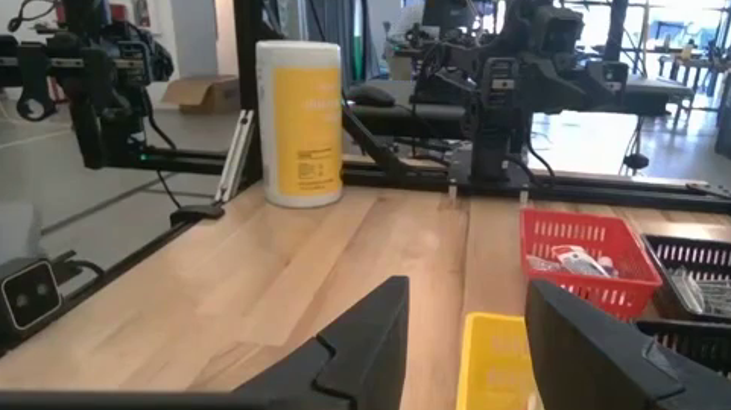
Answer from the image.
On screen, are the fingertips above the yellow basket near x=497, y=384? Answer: Yes
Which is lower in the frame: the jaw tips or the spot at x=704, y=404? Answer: The spot at x=704, y=404
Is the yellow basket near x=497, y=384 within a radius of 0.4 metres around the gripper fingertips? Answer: Yes
